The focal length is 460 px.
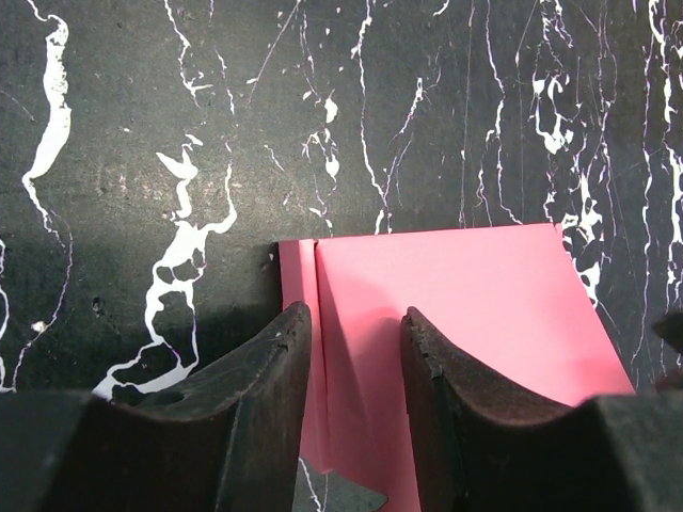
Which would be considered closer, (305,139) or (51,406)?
(51,406)

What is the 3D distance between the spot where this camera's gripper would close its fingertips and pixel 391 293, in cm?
1.5

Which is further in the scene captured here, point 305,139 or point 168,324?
point 305,139

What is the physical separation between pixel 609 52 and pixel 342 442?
0.880 ft

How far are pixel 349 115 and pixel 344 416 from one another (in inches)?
4.53

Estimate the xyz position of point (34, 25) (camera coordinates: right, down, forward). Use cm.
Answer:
(-9.0, -6.8, 13.8)

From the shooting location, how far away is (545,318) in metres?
0.18

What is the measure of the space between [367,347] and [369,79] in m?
0.11

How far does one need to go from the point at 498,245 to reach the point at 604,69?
160 millimetres

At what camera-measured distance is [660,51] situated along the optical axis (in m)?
0.29

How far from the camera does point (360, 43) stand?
188 mm

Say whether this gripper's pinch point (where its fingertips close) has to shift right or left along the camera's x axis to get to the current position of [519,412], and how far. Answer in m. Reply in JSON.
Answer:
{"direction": "right", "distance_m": 0.023}

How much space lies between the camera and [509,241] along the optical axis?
188mm

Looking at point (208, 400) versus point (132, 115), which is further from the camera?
point (132, 115)

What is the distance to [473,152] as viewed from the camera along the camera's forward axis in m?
0.22

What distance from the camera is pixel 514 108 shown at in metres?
0.23

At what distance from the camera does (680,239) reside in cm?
30.6

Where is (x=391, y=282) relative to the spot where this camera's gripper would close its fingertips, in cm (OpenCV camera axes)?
(1.3, -1.0, 0.7)

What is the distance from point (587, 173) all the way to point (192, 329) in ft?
0.74

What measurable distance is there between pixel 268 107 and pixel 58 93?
2.58 inches

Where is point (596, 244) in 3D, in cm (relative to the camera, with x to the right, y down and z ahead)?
(14.8, -0.7, 26.2)

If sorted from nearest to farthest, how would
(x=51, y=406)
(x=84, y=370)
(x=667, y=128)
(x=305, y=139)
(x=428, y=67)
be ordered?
1. (x=51, y=406)
2. (x=84, y=370)
3. (x=305, y=139)
4. (x=428, y=67)
5. (x=667, y=128)

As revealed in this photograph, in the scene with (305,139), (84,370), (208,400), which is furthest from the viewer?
(305,139)

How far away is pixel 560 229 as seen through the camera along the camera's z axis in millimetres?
247

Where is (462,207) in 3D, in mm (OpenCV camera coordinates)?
(57, -23, 214)

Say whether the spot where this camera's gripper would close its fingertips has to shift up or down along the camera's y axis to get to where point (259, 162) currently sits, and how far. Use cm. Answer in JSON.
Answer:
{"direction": "up", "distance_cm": 5.3}

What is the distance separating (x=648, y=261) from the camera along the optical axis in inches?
11.32
